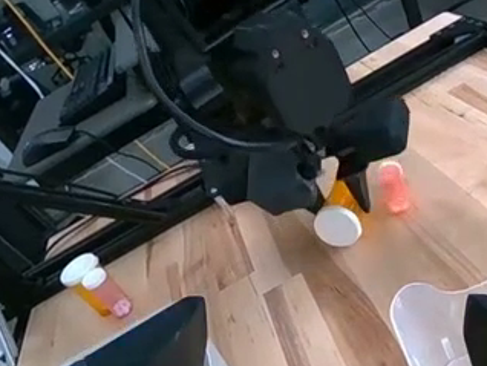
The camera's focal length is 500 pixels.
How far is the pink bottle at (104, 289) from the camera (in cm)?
57.0
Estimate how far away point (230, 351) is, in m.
0.455
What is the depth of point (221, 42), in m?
0.325
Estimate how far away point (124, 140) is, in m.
0.977
